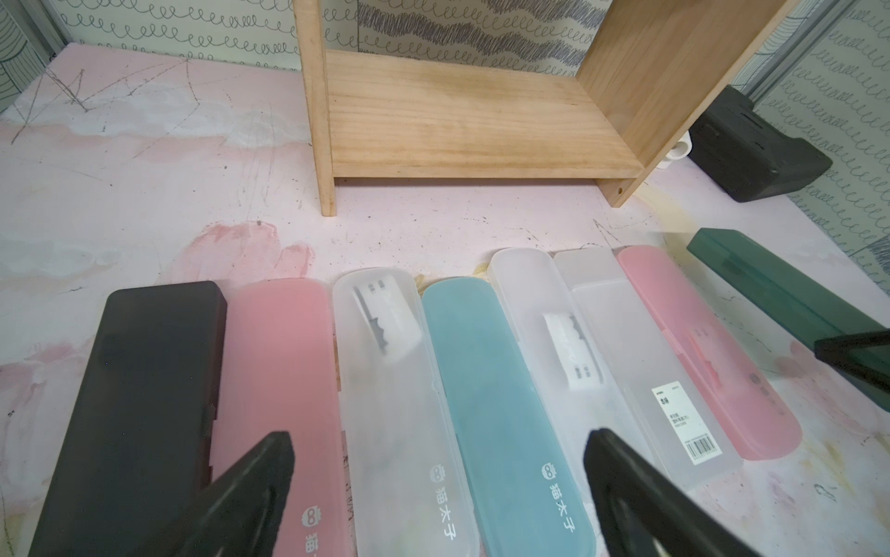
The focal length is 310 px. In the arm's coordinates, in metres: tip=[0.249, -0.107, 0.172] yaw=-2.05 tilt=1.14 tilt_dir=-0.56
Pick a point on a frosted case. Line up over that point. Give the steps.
Frosted case: at (412, 503)
Going straight down, the gripper lands at: (401, 492)
Gap right in the image ≈ 0.008 m
Gap up in the image ≈ -0.006 m
Image right, in the arm's axes = (cos(yaw), sin(yaw)) = (cos(-2.05), sin(-2.05)) = (-0.461, -0.887)
Image up, in the arm's axes = (-sin(yaw), cos(yaw)) = (0.887, -0.461)
Move = gap right * image right + gap up * image up = 0.008 * (-0.461, -0.887) + (-0.006) * (0.887, -0.461) = (-0.009, -0.004) m
New position = tip + move = (0.249, -0.107) + (-0.009, -0.004) = (0.240, -0.111) m
Length of the move = sqrt((-0.009)^2 + (-0.004)^2) = 0.010 m
Lined up before the move (within 0.02 m)? 0.010 < 0.02, so yes
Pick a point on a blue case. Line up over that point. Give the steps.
Blue case: at (533, 521)
Going straight down, the gripper lands at: (401, 492)
Gap right in the image ≈ 0.089 m
Gap up in the image ≈ -0.015 m
Image right, in the arm's axes = (cos(yaw), sin(yaw)) = (cos(-2.05), sin(-2.05)) = (-0.461, -0.887)
Image up, in the arm's axes = (-sin(yaw), cos(yaw)) = (0.887, -0.461)
Move = gap right * image right + gap up * image up = 0.089 * (-0.461, -0.887) + (-0.015) * (0.887, -0.461) = (-0.054, -0.072) m
New position = tip + move = (0.249, -0.107) + (-0.054, -0.072) = (0.195, -0.179) m
Length of the move = sqrt((-0.054)^2 + (-0.072)^2) = 0.090 m
Lined up before the move (within 0.02 m)? 0.090 >= 0.02, so no
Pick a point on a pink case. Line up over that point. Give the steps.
Pink case: at (755, 416)
Going straight down, the gripper lands at: (401, 492)
Gap right in the image ≈ 0.324 m
Gap up in the image ≈ 0.058 m
Image right, in the arm's axes = (cos(yaw), sin(yaw)) = (cos(-2.05), sin(-2.05)) = (-0.461, -0.887)
Image up, in the arm's axes = (-sin(yaw), cos(yaw)) = (0.887, -0.461)
Move = gap right * image right + gap up * image up = 0.324 * (-0.461, -0.887) + 0.058 * (0.887, -0.461) = (-0.098, -0.314) m
New position = tip + move = (0.249, -0.107) + (-0.098, -0.314) = (0.151, -0.421) m
Length of the move = sqrt((-0.098)^2 + (-0.314)^2) = 0.329 m
Lined up before the move (within 0.02 m)? 0.329 >= 0.02, so no
